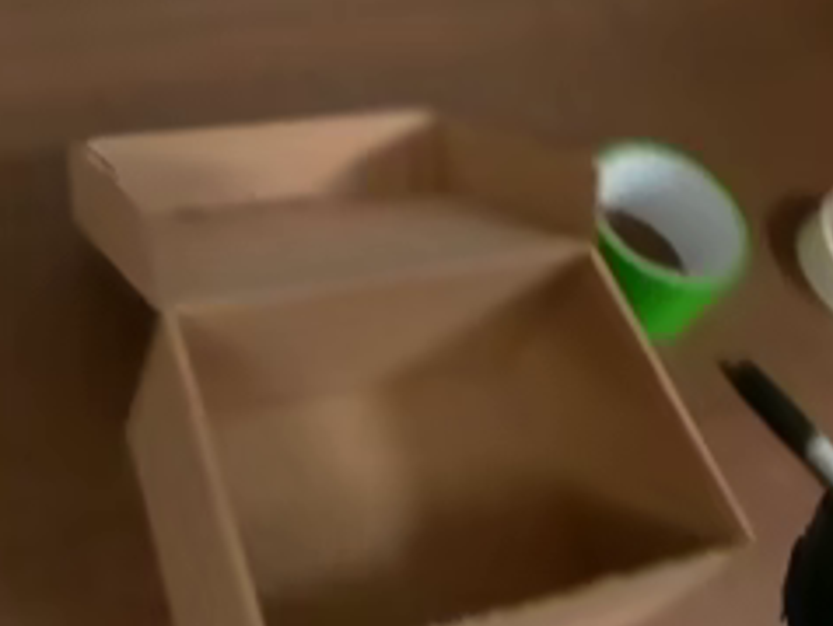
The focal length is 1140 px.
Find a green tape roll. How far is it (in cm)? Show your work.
Location: (656, 187)
Edges: (617, 145), (711, 301)
Size in pixels = √((711 - 617)² + (301 - 145)²) = 182 px
True size ≈ 9.6 cm
Distance = focal length × true size / size in pixels = 1140 × 9.6 / 182 = 60.1 cm
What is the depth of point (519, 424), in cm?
53.3
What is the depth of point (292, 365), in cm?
48.6
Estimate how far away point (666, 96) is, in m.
0.709
